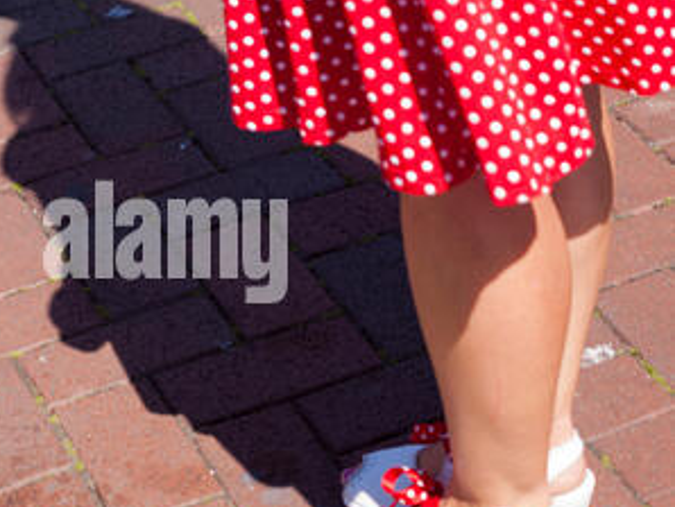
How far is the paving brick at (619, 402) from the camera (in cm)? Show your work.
Endpoints: (583, 433), (674, 396)
True size ≈ 16.7 cm
Size in pixels = √((674 - 583)² + (433 - 396)²) = 98 px
Focal length ≈ 1530 px
Distance from the camera = focal length · true size / size in pixels = 1530 · 16.7 / 98 = 260.7 cm
